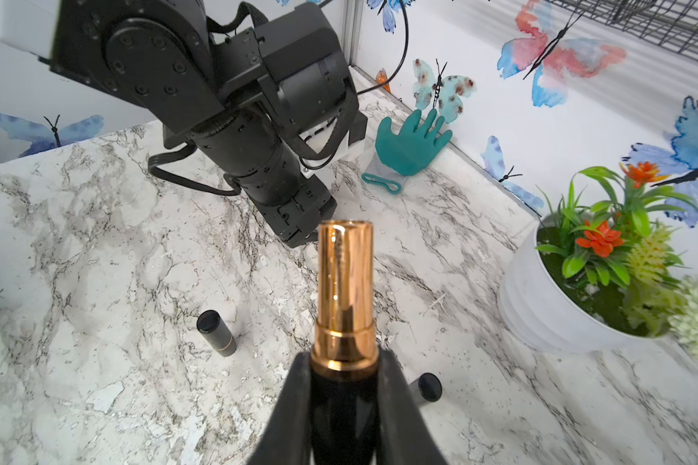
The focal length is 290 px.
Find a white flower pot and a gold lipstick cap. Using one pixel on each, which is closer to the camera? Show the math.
White flower pot: pixel (544, 318), depth ~ 28.1 cm
Gold lipstick cap: pixel (344, 350), depth ~ 7.5 cm
Depths: 7.5 < 28.1
Answer: gold lipstick cap
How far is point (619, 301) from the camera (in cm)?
27.8
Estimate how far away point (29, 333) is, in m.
0.304
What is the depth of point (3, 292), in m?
0.326
